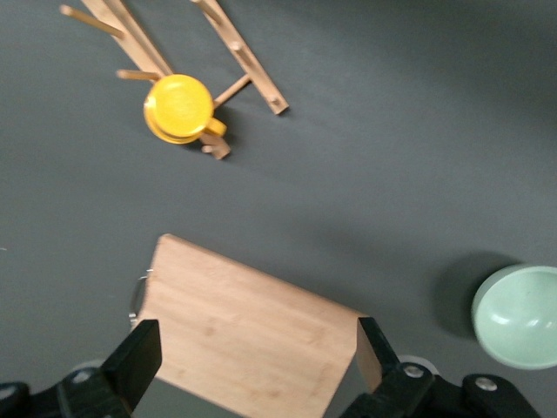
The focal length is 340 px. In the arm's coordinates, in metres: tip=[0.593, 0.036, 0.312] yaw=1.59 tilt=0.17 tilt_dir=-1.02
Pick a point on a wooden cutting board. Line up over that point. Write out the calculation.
Wooden cutting board: pixel (262, 347)
Going straight down, the gripper lands at: (306, 217)
Gap right in the picture ≈ -0.069 m
Gap up in the picture ≈ -0.202 m
Picture right, in the arm's axes = (cos(yaw), sin(yaw)) = (cos(1.59), sin(1.59)) = (-0.019, 1.000)
Picture up, in the arm's axes = (-sin(yaw), cos(yaw)) = (-1.000, -0.019)
Move = gap right × picture right + gap up × picture up = -0.069 × (-0.019, 1.000) + (-0.202) × (-1.000, -0.019) = (0.203, -0.065) m
Goal = tip + move = (0.593, 0.036) + (0.203, -0.065) = (0.796, -0.029) m
Length of the move = √(0.203² + (-0.065)²) = 0.213 m
Lined up before the move (within 0.02 m)? 0.213 ≥ 0.02, so no
